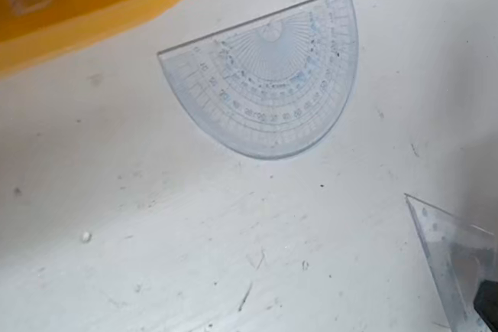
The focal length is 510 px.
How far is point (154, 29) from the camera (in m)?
0.19
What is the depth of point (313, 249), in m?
0.23
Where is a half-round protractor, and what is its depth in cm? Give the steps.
Pixel: (261, 81)
Endpoints: (252, 21), (297, 152)
Apparent span = √((297 − 252)² + (152 − 21)²) = 139 px
Actual span ≈ 5.6 cm
Depth = focal length × actual span / apparent span = 510 × 5.6 / 139 = 20.5 cm
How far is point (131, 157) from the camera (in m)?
0.18
